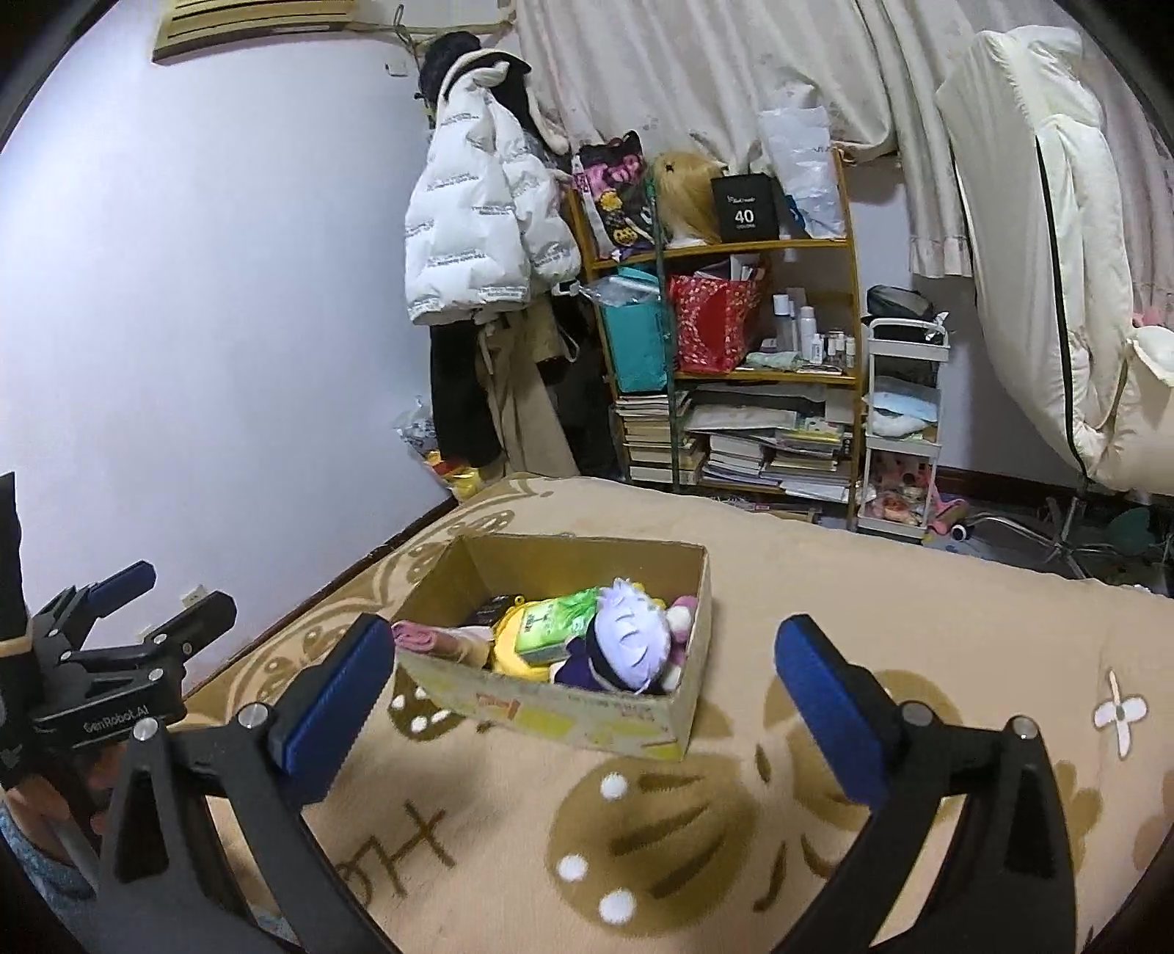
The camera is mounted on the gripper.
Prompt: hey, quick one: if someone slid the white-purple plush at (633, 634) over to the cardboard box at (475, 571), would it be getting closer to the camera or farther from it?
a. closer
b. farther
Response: b

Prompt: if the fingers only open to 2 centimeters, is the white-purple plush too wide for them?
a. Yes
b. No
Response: a

